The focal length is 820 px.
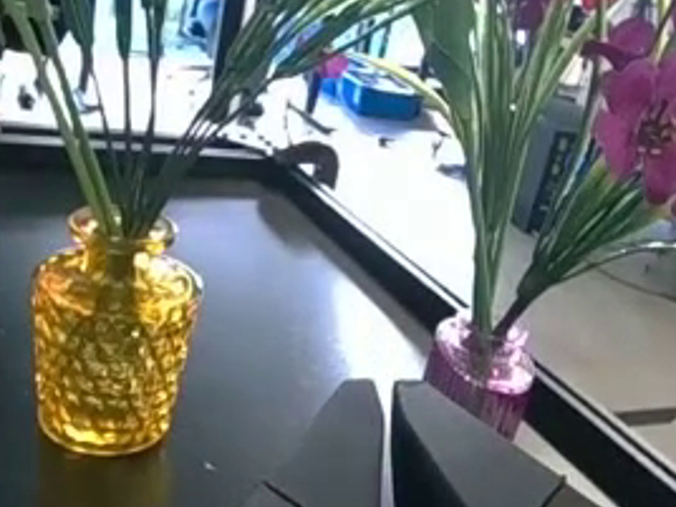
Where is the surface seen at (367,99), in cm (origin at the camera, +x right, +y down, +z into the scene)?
(16.7, -90.9, 491.1)

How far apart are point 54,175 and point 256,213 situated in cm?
17.5

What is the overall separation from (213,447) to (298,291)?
0.202 meters

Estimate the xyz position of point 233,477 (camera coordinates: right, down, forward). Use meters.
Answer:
(-0.047, 0.101, 0.364)

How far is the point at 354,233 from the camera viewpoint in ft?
2.193

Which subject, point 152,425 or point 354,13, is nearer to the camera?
point 354,13

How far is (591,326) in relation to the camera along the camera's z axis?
2.827 meters

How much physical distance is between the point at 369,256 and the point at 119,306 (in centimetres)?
32.7

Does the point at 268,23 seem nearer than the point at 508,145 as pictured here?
Yes

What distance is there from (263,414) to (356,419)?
336mm

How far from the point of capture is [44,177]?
0.688 m

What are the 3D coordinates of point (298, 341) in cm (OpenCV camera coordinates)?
(-2.4, 5.4, 50.2)

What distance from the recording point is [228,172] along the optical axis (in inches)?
31.12

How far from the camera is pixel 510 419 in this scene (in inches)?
14.31

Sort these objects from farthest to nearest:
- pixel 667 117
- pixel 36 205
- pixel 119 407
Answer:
pixel 36 205, pixel 119 407, pixel 667 117

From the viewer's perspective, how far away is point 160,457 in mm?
367

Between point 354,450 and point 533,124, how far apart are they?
315 millimetres

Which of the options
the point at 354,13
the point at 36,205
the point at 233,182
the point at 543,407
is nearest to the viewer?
the point at 354,13

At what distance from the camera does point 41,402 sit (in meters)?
0.363

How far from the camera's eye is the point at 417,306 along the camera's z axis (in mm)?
581

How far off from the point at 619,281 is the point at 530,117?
10.338 ft

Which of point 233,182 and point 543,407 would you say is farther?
point 233,182

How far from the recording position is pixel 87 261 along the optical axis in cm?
33.9
